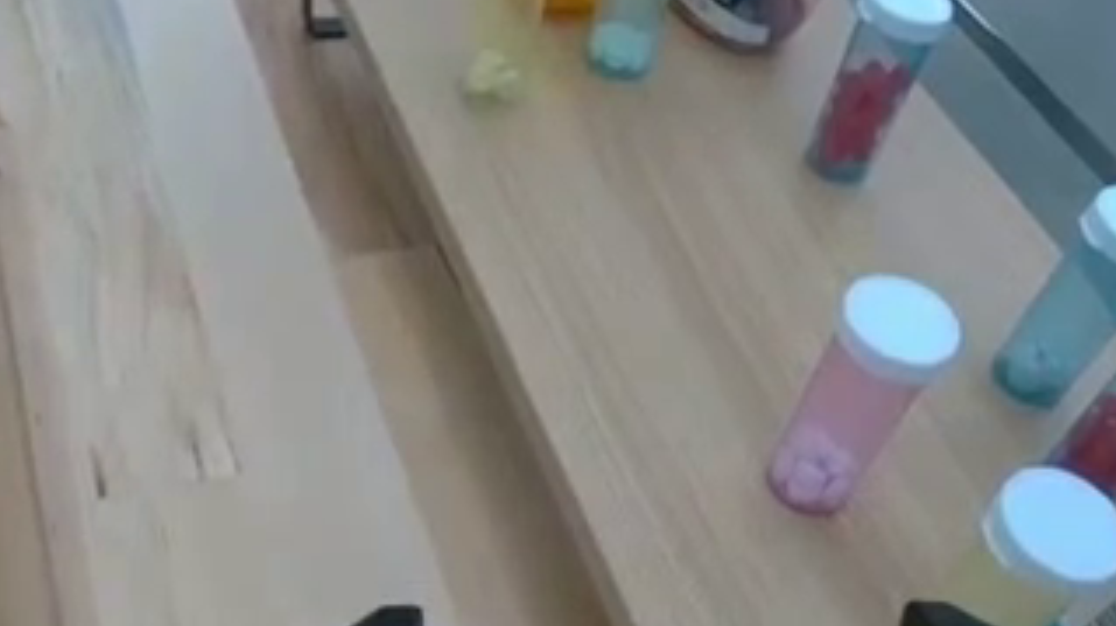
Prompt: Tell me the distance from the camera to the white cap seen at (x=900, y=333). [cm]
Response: 24.5 cm

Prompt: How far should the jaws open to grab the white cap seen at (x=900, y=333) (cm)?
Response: 2.7 cm

